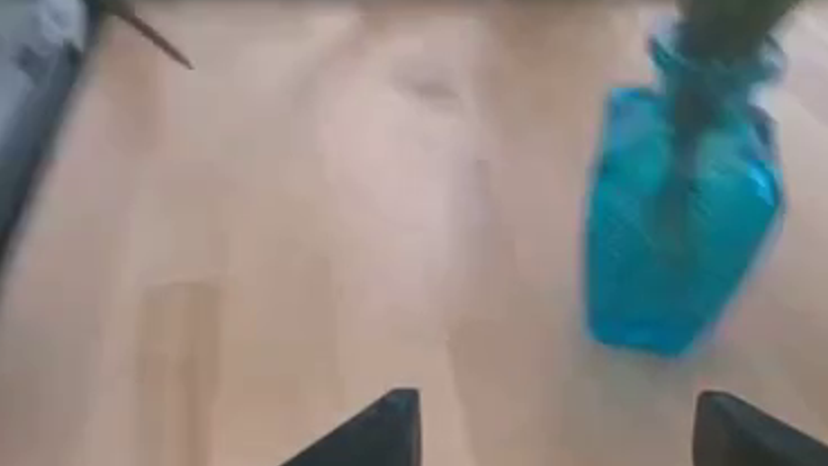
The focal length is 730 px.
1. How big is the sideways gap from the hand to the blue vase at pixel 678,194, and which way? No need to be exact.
0.05 metres to the right.
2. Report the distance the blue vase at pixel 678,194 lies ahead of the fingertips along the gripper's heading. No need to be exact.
Roughly 0.16 metres.
